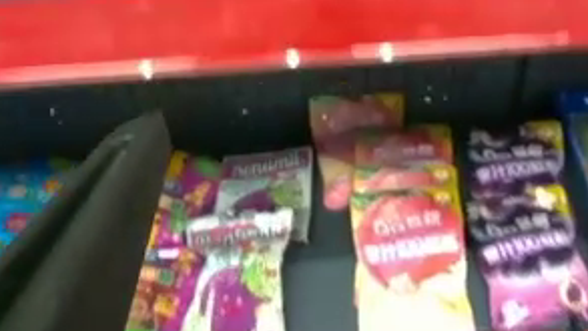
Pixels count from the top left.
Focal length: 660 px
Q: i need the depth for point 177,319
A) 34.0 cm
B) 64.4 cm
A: B)
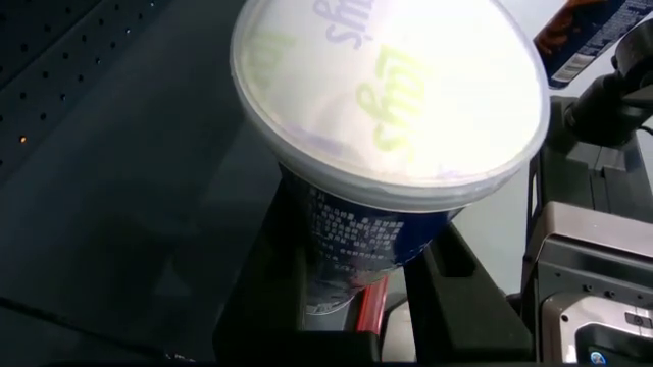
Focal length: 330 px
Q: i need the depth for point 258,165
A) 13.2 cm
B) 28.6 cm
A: B)
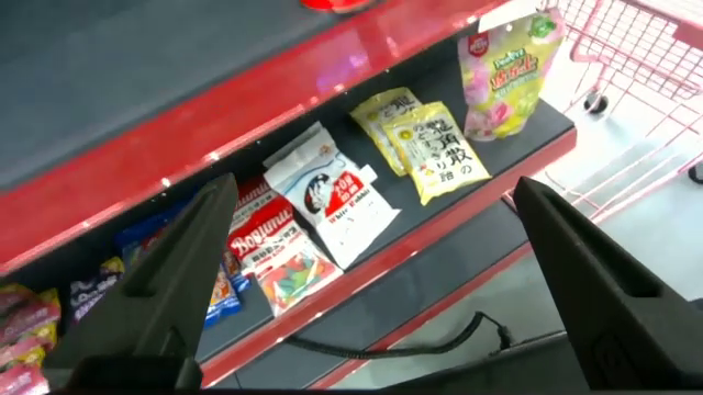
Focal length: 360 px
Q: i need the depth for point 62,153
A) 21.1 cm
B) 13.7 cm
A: A)
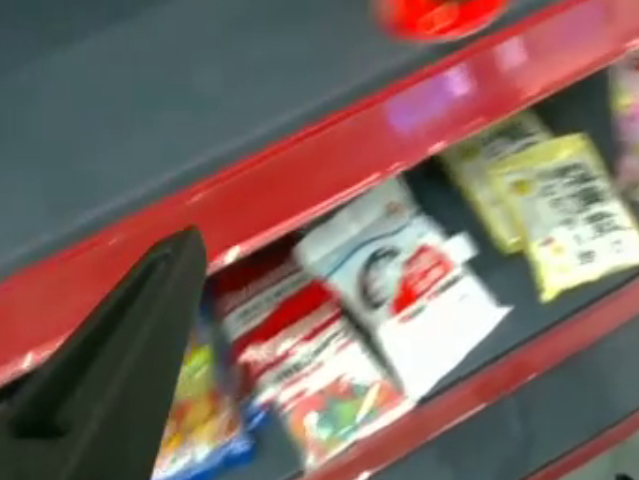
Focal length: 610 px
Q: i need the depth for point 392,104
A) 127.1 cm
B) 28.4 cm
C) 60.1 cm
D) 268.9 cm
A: B)
